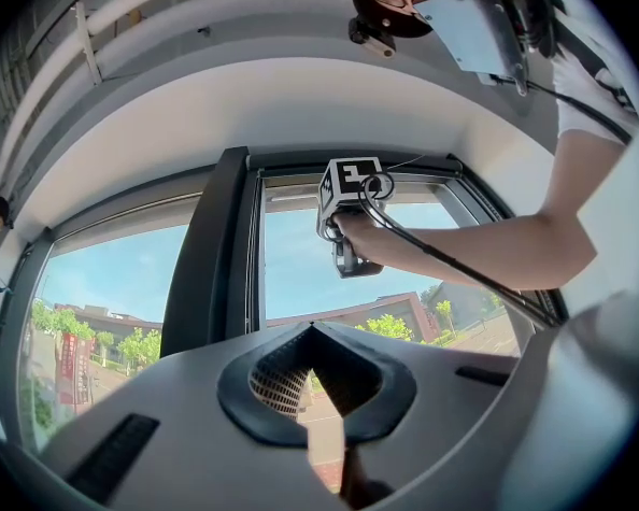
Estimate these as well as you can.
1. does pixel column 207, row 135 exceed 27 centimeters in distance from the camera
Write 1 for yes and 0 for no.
1
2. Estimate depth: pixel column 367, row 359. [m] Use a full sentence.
Measured from the camera, pixel column 367, row 359 is 0.066 meters away.
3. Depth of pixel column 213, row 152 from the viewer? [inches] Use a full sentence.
Pixel column 213, row 152 sits 15.8 inches from the camera.
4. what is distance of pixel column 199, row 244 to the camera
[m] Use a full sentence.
From where the picture was taken, pixel column 199, row 244 is about 0.227 meters away.
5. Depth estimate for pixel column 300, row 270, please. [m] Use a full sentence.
From where the picture was taken, pixel column 300, row 270 is about 0.455 meters away.
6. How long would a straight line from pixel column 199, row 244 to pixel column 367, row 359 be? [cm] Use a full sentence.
The estimated distance from pixel column 367, row 359 to pixel column 199, row 244 is 27.8 centimeters.
